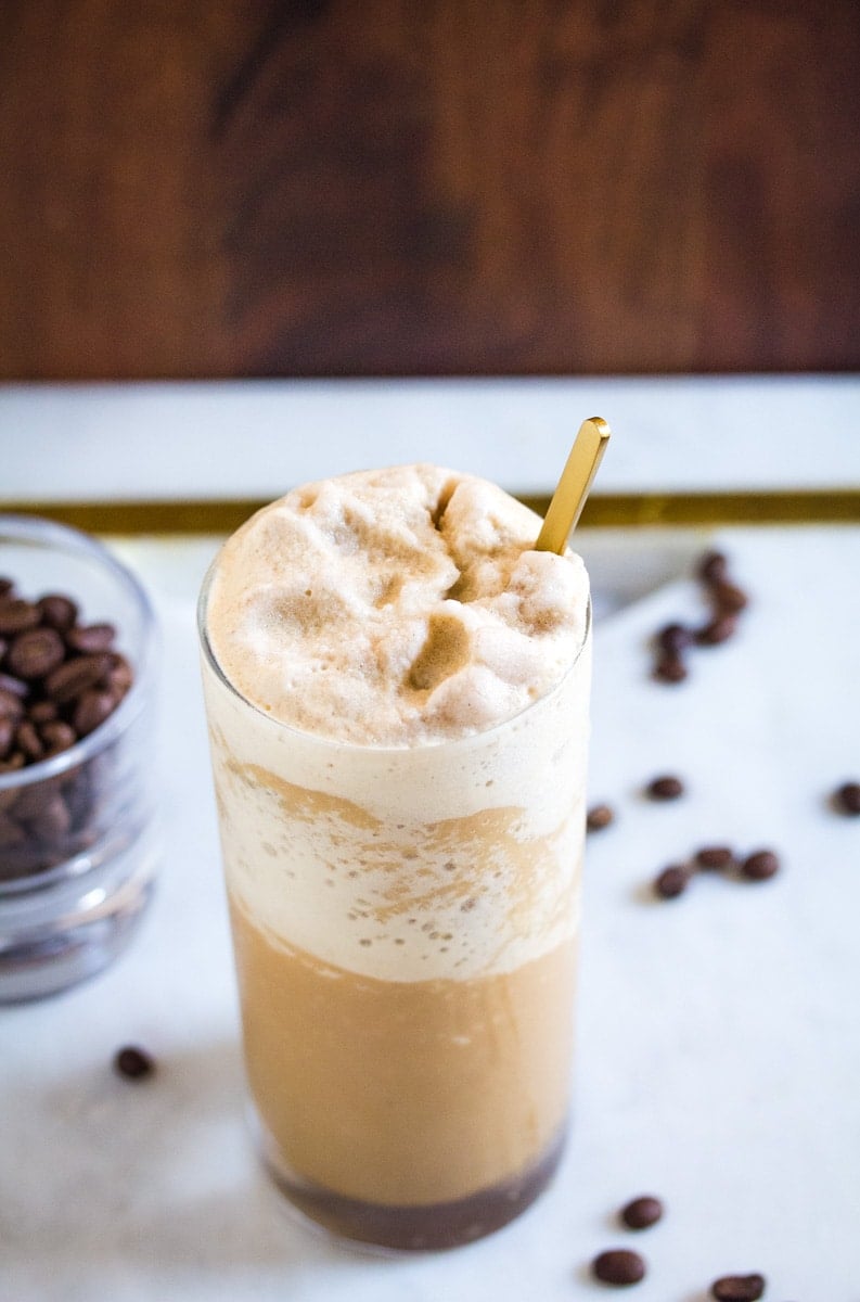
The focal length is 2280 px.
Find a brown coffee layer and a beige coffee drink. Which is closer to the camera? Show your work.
Brown coffee layer: pixel (403, 1072), depth: about 43.9 cm
Beige coffee drink: pixel (403, 842), depth: about 39.9 cm
Depths: 39.9 < 43.9
Closer: beige coffee drink
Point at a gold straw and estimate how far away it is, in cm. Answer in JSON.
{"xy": [574, 484], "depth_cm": 40.2}
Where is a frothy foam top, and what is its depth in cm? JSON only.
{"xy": [395, 608], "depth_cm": 40.4}
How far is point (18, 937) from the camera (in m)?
0.534
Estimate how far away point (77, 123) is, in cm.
61.8
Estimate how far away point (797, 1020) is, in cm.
52.3
